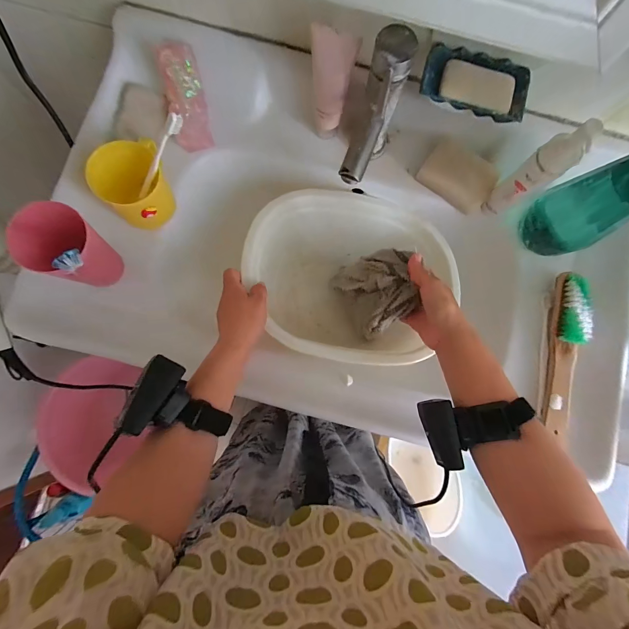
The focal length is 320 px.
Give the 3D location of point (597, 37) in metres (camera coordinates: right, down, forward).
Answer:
(0.211, -0.207, 0.239)

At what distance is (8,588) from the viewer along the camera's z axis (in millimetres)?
204

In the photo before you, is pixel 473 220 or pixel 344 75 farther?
pixel 473 220

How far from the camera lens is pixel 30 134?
0.743 metres

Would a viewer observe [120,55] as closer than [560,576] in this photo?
No

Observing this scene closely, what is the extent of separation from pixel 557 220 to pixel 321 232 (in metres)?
0.345

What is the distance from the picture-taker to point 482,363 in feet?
1.137

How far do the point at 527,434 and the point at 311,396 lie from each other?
9.42 inches

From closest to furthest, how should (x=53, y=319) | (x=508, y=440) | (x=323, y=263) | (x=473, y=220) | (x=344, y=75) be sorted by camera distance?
1. (x=508, y=440)
2. (x=344, y=75)
3. (x=53, y=319)
4. (x=473, y=220)
5. (x=323, y=263)

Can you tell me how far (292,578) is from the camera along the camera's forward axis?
10.52 inches

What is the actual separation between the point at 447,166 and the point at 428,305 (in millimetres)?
241

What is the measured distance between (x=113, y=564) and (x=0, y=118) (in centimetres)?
91.1

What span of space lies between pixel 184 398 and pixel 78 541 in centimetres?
11.9

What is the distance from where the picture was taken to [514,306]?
0.480 m

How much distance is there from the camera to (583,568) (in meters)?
0.231

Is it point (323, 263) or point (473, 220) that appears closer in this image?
point (473, 220)

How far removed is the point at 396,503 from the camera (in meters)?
0.434

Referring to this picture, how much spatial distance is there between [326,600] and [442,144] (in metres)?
0.560

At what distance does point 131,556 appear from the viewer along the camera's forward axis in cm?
21.5

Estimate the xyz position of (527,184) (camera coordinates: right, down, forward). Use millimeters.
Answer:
(270, -165, 407)

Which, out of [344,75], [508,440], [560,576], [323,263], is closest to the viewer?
[560,576]

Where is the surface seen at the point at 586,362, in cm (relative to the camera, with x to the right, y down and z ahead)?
(39.0, 6.9, 45.8)

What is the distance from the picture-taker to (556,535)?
0.268m
